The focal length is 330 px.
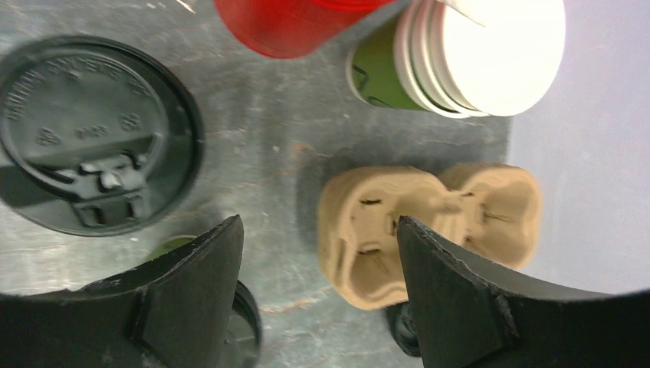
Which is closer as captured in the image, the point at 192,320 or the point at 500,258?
the point at 192,320

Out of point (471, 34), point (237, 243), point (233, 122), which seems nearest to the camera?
point (237, 243)

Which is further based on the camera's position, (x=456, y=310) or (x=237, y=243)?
(x=237, y=243)

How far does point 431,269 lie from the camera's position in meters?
0.104

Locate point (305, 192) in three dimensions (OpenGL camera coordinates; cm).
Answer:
(-1.6, -0.7, -30.5)

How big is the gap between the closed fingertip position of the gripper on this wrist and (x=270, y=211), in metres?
0.154

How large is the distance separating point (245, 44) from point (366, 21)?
11.3 cm

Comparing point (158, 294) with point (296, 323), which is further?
point (296, 323)

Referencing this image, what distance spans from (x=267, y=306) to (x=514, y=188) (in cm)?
25.6

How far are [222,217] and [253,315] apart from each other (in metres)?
0.118

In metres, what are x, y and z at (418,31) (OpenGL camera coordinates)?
(0.052, 0.084, -0.180)

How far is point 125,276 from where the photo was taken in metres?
0.082

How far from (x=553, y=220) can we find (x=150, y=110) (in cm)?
43.0

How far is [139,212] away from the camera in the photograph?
0.490ft

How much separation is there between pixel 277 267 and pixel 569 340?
274mm

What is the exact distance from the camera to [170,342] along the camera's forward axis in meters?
0.079

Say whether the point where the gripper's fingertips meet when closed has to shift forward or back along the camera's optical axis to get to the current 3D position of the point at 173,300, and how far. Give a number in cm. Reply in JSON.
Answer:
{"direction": "back", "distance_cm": 6.9}

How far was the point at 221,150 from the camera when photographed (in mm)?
273

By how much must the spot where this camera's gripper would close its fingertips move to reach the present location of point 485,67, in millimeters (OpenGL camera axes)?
(88, 79, -26)

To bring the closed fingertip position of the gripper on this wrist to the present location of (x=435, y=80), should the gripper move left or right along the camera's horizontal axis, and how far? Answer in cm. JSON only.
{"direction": "right", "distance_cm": 6.4}

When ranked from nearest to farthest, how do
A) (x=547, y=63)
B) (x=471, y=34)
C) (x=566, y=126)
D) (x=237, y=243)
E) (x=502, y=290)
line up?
(x=502, y=290)
(x=237, y=243)
(x=471, y=34)
(x=547, y=63)
(x=566, y=126)

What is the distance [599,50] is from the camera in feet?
1.102

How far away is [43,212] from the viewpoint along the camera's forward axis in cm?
13.8

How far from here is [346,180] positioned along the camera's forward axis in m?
0.251

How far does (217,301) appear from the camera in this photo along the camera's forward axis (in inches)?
4.45

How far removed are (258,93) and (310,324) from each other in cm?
22.6

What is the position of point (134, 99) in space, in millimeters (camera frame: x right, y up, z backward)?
(-82, 37, -143)
